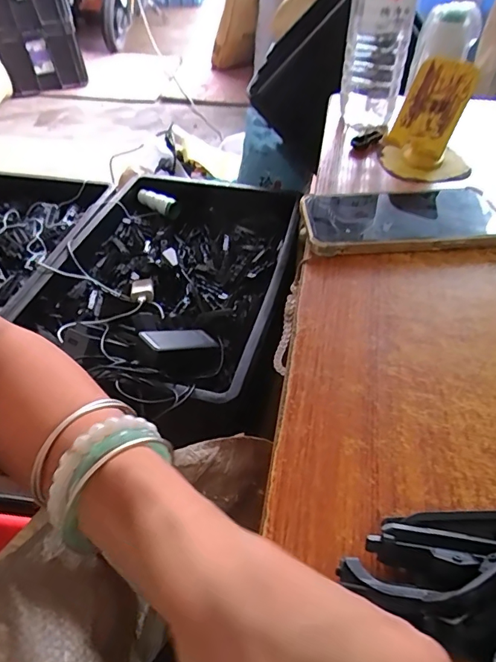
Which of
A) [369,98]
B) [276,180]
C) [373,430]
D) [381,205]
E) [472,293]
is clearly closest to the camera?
[373,430]

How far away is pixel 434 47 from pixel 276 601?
0.62m

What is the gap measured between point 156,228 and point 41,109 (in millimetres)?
1743

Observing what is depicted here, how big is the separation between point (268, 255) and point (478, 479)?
0.73m

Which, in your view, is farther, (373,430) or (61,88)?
(61,88)

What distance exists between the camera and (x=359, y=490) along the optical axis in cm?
24.0

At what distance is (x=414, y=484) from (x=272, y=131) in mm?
941

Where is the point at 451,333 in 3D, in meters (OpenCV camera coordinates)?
(0.142, 0.001, 0.321)

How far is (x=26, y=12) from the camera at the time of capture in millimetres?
2140

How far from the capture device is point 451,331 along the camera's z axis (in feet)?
1.06

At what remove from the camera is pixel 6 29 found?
220.7 centimetres

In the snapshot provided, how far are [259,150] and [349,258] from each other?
0.79 m

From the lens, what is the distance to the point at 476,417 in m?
0.27

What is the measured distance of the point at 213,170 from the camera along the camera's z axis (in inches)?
55.27

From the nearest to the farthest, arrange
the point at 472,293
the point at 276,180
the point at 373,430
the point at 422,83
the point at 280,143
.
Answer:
1. the point at 373,430
2. the point at 472,293
3. the point at 422,83
4. the point at 280,143
5. the point at 276,180

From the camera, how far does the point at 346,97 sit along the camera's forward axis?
55.7 cm

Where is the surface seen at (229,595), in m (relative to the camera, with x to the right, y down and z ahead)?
(-0.005, 0.073, 0.128)

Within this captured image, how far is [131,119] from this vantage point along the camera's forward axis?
212.4 centimetres

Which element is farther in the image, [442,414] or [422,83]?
[422,83]

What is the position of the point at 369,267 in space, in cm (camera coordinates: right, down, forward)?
(9.9, -5.1, 37.4)

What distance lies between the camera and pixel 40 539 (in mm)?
266

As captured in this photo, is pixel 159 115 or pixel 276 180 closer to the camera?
pixel 276 180

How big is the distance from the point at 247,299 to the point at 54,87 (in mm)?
2200
